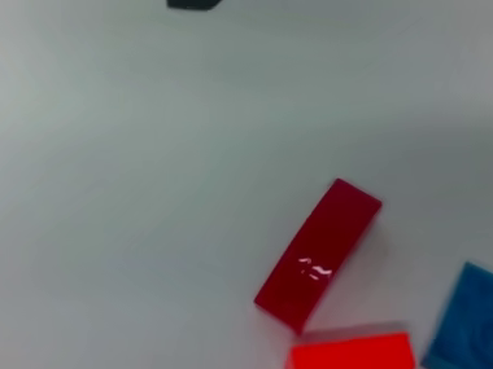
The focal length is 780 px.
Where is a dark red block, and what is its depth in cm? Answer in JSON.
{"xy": [292, 291], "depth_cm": 21.9}
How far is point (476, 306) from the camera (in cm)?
21.7
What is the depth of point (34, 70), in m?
0.274
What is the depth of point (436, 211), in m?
0.244
